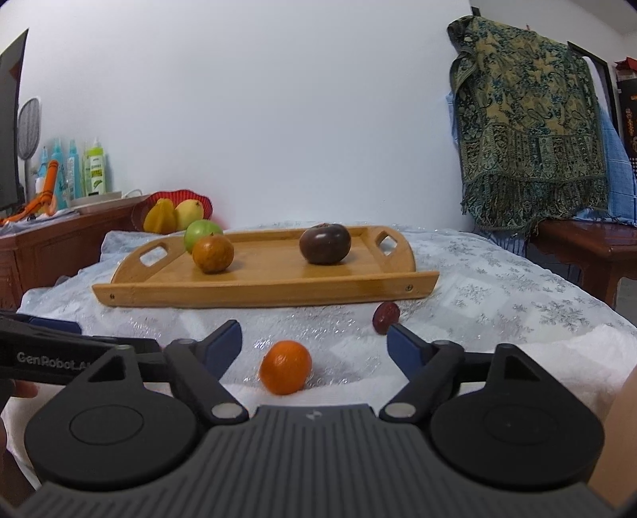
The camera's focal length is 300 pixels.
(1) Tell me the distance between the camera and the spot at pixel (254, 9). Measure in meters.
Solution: 0.671 m
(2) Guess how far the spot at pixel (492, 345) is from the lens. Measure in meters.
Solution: 0.199 m
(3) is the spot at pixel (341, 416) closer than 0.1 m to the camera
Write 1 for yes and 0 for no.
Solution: 1
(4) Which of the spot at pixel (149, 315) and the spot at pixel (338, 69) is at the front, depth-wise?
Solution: the spot at pixel (149, 315)
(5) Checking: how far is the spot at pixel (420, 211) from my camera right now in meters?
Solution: 0.819 m
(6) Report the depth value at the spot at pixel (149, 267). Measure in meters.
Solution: 0.365 m
